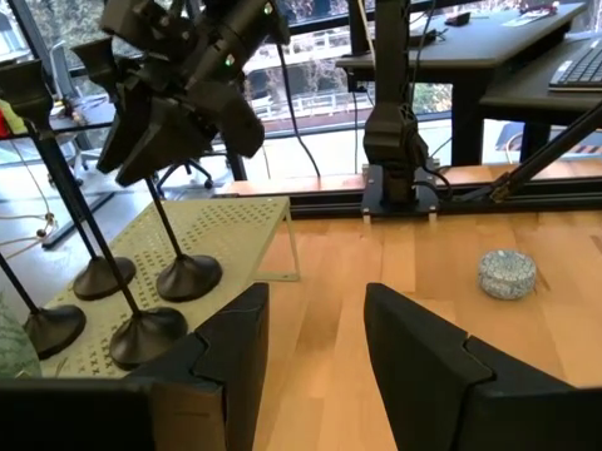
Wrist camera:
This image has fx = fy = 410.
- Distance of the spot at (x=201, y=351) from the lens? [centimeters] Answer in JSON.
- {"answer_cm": 6.6}
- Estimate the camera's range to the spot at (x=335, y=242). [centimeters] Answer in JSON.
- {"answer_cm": 68.1}
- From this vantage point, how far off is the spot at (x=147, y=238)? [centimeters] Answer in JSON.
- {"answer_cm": 51.0}
